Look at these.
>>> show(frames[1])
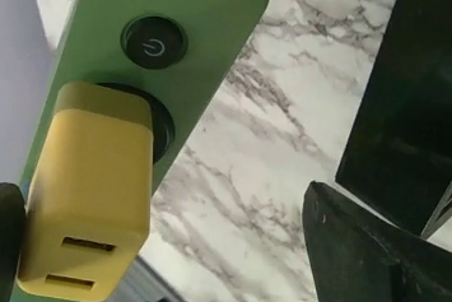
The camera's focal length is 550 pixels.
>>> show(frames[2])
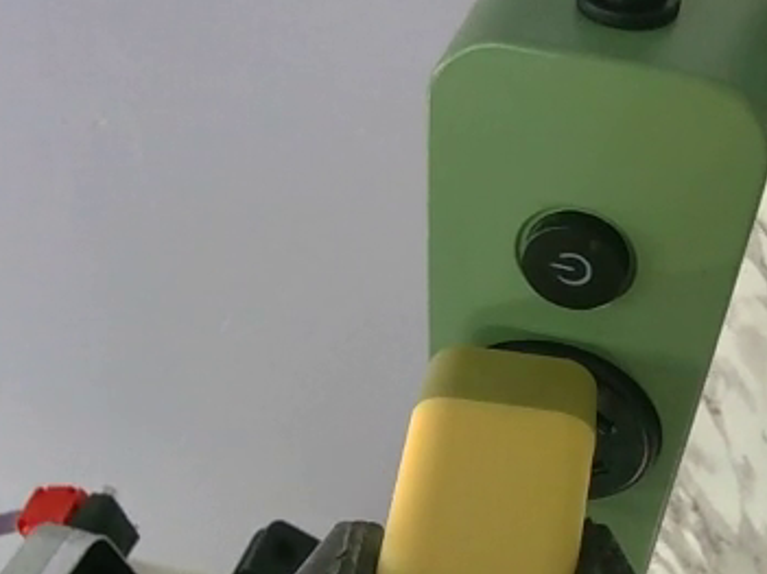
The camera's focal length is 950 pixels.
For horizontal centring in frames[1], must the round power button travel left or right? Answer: right
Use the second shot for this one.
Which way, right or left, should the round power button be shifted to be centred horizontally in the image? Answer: left
